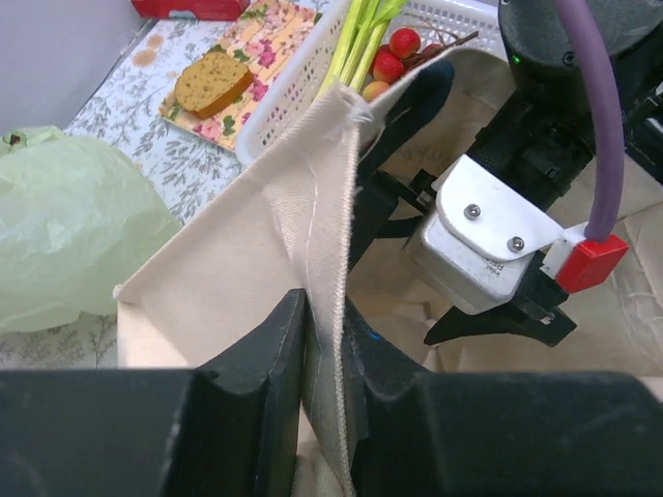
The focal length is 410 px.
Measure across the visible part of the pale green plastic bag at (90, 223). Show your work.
Real span ≈ 16.7 cm
Edge pixels: (90, 138), (90, 313)
Apparent span = 313 - 138 = 175 px
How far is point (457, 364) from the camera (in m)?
0.379
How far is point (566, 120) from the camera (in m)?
0.195
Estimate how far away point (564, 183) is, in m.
0.212
